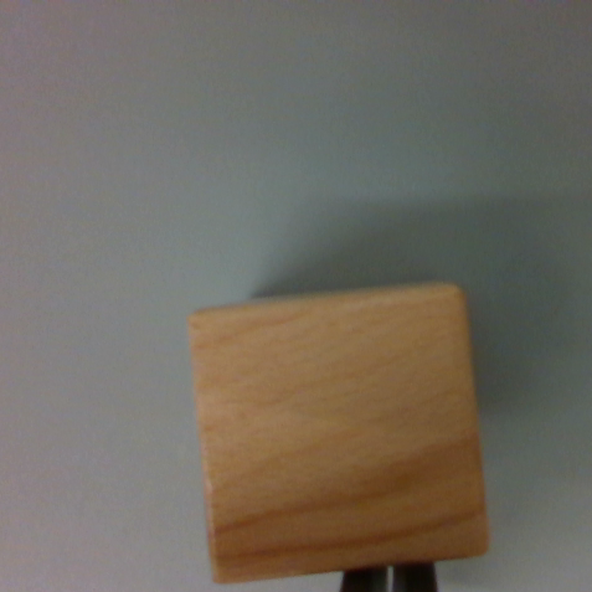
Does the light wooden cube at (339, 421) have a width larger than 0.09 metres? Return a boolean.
false
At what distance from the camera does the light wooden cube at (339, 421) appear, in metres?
approx. 0.115 metres
